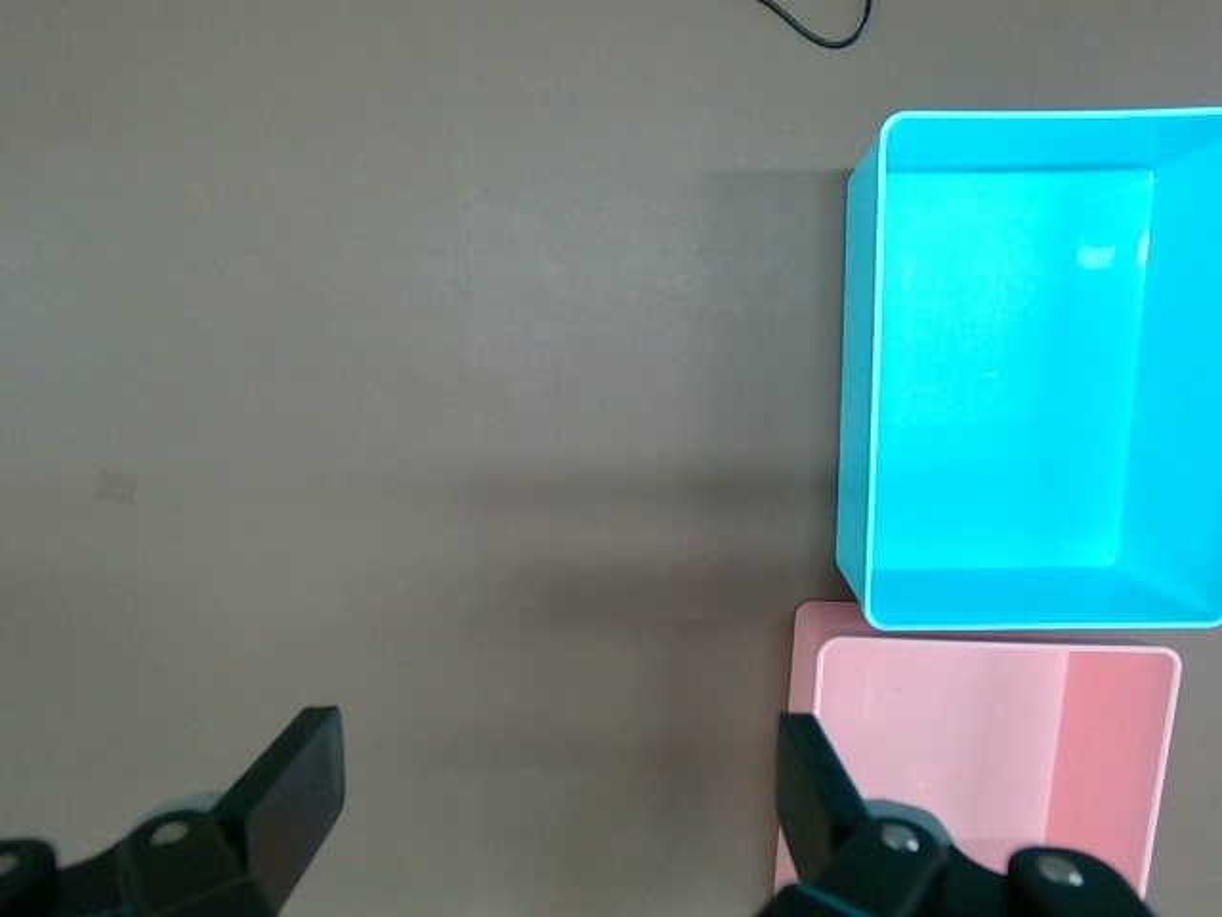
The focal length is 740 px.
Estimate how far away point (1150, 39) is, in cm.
52.2
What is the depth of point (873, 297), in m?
0.46
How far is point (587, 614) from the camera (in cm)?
58.4
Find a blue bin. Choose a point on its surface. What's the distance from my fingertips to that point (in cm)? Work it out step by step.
Where the fingertips would meet: pixel (567, 730), depth ≈ 16.4 cm
Blue bin: pixel (1033, 402), depth ≈ 55.8 cm
Ahead = object depth - fingertip depth = 55.8 - 16.4 = 39.4 cm
Right of the fingertips ≈ 32.9 cm
Down from the fingertips ≈ -10.5 cm
Total distance = √(ahead² + right² + down²) = √(39.4² + 32.9² + (-10.5)²) = 52.4 cm
